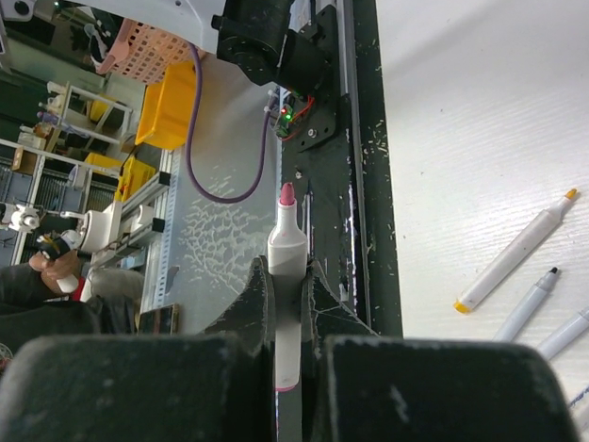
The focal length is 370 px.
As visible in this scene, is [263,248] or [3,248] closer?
[263,248]

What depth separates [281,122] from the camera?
1.621 ft

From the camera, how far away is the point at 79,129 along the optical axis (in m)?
4.19

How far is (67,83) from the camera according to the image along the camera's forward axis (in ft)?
13.77

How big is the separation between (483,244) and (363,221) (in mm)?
135

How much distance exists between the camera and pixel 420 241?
1.035ft

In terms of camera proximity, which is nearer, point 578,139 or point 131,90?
point 578,139

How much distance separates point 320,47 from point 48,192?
3504 mm

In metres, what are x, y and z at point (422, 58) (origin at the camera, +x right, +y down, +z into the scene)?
(0.126, -0.159, 0.359)

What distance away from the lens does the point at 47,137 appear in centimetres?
421.1

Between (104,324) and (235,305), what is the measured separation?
1.07 m

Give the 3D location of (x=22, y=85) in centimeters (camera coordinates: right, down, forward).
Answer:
(-310.1, -154.6, 416.4)

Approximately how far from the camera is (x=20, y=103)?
4.12 metres

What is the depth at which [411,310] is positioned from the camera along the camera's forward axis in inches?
12.13

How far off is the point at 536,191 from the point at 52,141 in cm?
496.0

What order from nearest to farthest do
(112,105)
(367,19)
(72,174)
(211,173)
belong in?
(367,19)
(211,173)
(72,174)
(112,105)

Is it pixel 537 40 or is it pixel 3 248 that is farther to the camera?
pixel 3 248

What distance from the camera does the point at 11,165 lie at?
9.983 feet

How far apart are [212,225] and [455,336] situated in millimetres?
427

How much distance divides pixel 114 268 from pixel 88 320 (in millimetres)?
242

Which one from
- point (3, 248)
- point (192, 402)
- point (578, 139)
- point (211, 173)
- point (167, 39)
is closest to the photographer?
point (192, 402)

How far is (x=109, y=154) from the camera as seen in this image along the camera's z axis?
4494mm

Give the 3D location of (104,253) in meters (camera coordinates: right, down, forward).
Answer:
(-0.490, 0.082, 0.943)
